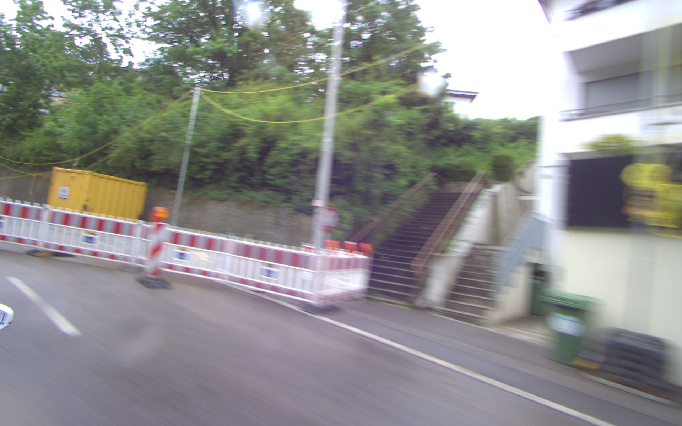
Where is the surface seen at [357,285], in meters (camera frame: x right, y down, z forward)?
(0.34, 1.41, 8.13)

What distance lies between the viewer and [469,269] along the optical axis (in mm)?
9251

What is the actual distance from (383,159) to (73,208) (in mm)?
11259

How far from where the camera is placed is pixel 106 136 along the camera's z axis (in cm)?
1606

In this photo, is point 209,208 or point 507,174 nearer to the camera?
point 209,208

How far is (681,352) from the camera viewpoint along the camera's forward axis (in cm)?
501

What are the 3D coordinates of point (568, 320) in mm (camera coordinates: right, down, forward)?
(3427, 1419, 5309)

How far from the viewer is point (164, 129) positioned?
14226mm

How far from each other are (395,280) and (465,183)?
10.1 metres

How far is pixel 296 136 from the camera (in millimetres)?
11216

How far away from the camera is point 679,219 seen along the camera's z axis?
15.4ft

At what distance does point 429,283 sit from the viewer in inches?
339

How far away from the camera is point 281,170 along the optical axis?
11.2m

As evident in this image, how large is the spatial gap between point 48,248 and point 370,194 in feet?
27.8

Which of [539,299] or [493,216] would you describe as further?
[493,216]

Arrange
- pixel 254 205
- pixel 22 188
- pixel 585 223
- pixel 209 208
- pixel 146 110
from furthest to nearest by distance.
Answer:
pixel 22 188, pixel 146 110, pixel 209 208, pixel 254 205, pixel 585 223

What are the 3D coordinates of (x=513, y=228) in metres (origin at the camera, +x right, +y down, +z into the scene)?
(7.52, 0.25, 15.43)

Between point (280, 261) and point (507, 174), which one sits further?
point (507, 174)

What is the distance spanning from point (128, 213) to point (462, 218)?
41.9 feet

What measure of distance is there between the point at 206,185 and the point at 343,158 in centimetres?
673

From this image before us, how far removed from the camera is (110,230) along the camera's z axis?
788 centimetres

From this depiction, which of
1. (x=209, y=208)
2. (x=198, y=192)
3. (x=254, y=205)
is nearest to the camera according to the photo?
(x=254, y=205)

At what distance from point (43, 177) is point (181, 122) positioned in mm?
11518
